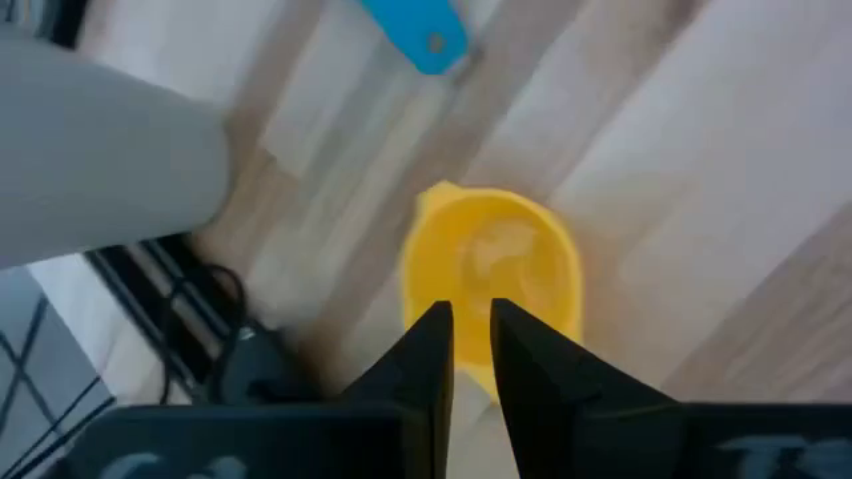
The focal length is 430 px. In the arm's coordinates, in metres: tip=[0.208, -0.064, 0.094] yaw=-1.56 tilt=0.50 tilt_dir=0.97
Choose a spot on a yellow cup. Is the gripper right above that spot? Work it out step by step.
Yellow cup: at (495, 272)
Where the gripper would land: (545, 269)
Gap right in the image ≈ -0.025 m
Gap up in the image ≈ -0.004 m
Image right, in the arm's axes = (cos(yaw), sin(yaw)) = (cos(-1.56), sin(-1.56)) = (0.011, -1.000)
Image up, in the arm's axes = (-sin(yaw), cos(yaw)) = (1.000, 0.011)
Move = gap right × image right + gap up × image up = -0.025 × (0.011, -1.000) + (-0.004) × (1.000, 0.011) = (-0.004, 0.025) m
New position = tip + move = (0.208, -0.064) + (-0.004, 0.025) = (0.204, -0.039) m
Distance to move = √((-0.004)² + 0.025²) = 0.025 m
Lined up (within 0.02 m)? 0.025 ≥ 0.02, so no
